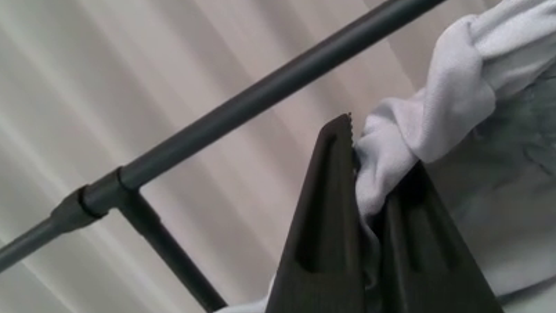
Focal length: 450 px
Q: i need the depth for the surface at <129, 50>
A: approximately 40.1 inches
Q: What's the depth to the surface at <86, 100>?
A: approximately 42.9 inches
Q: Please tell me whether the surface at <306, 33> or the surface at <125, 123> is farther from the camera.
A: the surface at <125, 123>
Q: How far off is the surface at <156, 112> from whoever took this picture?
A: approximately 42.3 inches
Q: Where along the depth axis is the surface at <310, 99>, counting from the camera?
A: approximately 39.5 inches
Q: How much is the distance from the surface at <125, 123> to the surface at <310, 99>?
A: approximately 17.7 inches
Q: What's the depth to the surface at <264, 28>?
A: approximately 37.2 inches
